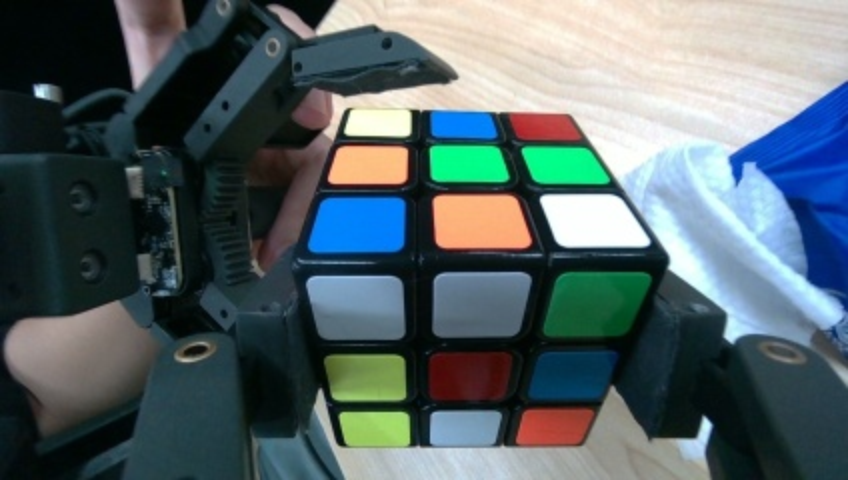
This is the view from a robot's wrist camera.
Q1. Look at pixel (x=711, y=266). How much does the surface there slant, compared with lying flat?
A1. about 27°

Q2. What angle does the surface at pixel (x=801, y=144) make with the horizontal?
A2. about 29°

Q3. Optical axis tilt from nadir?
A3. about 43°

